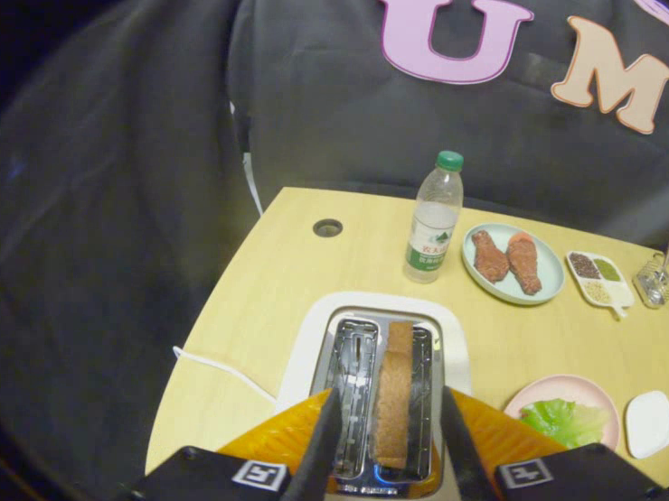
Work out how far point (224, 415) is from point (177, 244). In m, please.
0.466 metres

Please tell me the depth of point (224, 415) as seen from the camera. In m, please.
0.292 metres

Can you tell if point (559, 383) is closer to the camera than point (463, 411)? Answer yes or no.
No

So how far away from us is point (271, 136) in this picture in m?
0.708 metres

How far are point (559, 383) and point (463, 411) from each other in m?
0.307 metres

